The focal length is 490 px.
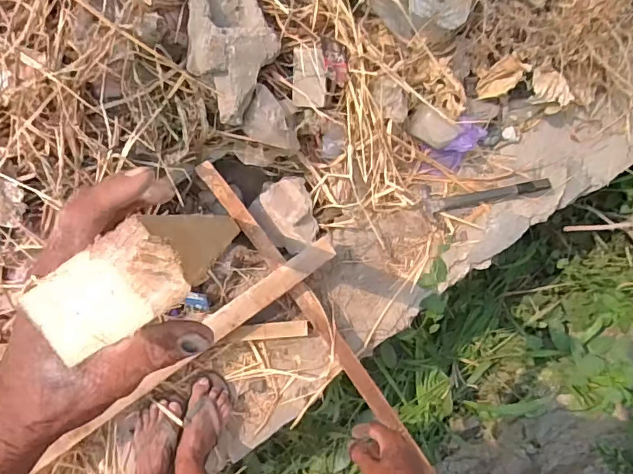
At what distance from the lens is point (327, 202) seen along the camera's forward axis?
1.26 metres

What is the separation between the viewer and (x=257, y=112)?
1.09 metres

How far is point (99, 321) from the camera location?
0.19m

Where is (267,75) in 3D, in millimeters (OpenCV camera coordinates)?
(-110, -365, 1102)

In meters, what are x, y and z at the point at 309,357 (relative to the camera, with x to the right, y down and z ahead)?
(-0.017, 0.301, 1.222)

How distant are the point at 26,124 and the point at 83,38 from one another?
197 millimetres

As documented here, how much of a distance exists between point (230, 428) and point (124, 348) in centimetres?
103.8

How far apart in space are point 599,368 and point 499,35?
41.23 inches

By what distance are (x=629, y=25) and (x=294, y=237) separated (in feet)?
3.38

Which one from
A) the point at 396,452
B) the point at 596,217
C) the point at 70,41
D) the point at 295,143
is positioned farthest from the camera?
the point at 596,217

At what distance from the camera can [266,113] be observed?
1086 mm

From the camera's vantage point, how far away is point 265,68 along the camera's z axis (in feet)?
3.61

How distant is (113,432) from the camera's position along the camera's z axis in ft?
3.71

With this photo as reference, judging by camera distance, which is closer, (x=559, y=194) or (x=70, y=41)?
(x=70, y=41)

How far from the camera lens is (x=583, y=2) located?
1172 mm

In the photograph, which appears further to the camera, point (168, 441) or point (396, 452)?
point (168, 441)

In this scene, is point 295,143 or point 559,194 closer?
point 295,143

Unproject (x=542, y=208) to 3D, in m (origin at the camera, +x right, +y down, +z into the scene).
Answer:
(0.623, -0.078, 1.344)

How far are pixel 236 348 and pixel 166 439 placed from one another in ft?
0.82

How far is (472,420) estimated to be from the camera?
69.91 inches

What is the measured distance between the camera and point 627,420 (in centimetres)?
139.5

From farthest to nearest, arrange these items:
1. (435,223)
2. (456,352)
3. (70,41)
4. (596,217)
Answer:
(456,352) → (596,217) → (435,223) → (70,41)

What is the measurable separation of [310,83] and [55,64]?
1.683 feet
